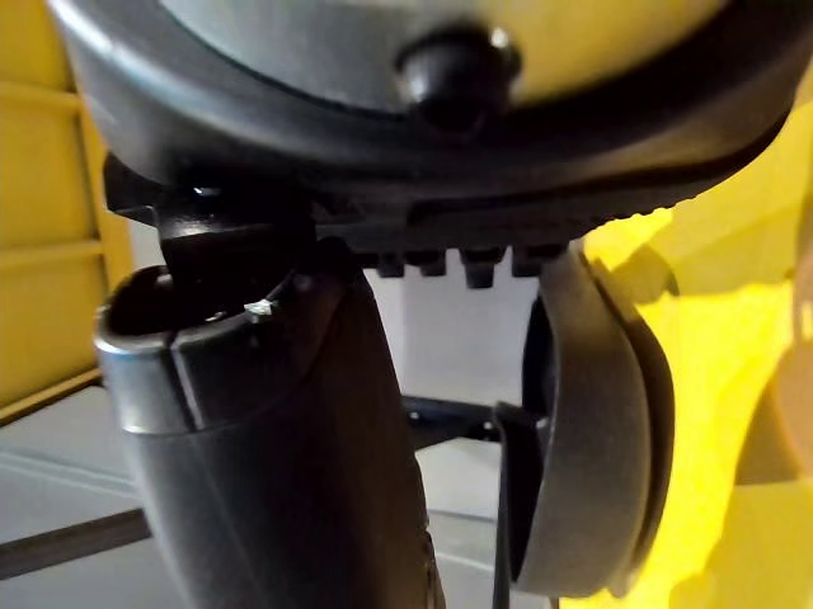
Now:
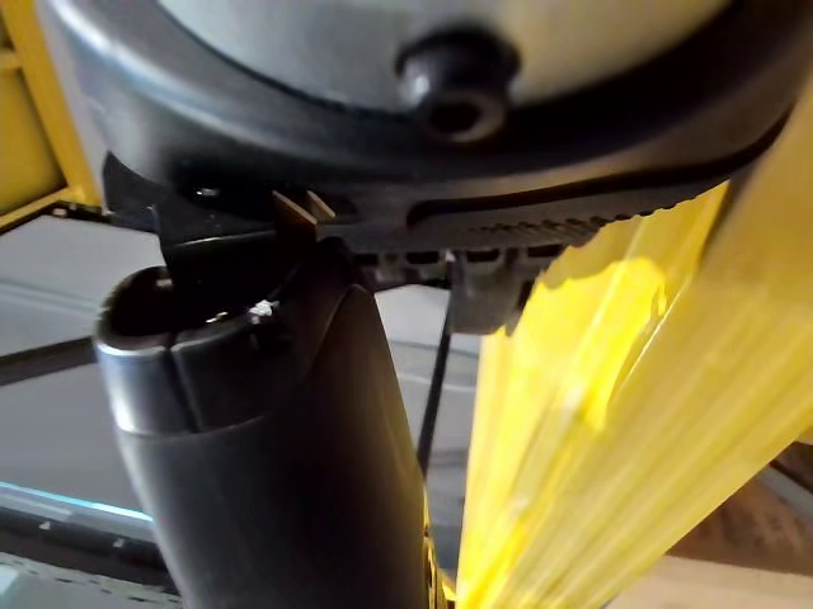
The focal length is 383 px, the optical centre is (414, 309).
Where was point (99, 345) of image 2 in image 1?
on the gripper
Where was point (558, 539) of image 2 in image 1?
out of view
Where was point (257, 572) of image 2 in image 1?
on the gripper
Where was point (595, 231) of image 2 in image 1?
on the gripper
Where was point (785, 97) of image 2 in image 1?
on the gripper
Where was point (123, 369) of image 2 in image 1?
on the gripper
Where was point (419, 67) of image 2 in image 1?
on the gripper
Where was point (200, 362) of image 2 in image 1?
on the gripper
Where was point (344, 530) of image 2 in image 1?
on the gripper
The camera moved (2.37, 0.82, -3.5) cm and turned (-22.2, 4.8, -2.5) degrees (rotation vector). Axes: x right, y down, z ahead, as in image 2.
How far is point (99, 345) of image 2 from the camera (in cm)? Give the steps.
Same point in image 1: it moves with the camera, so can't triangulate
Depth ≈ 6.3 cm
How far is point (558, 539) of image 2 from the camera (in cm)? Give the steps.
Same point in image 1: out of view, so can't triangulate
Depth ≈ 15.3 cm
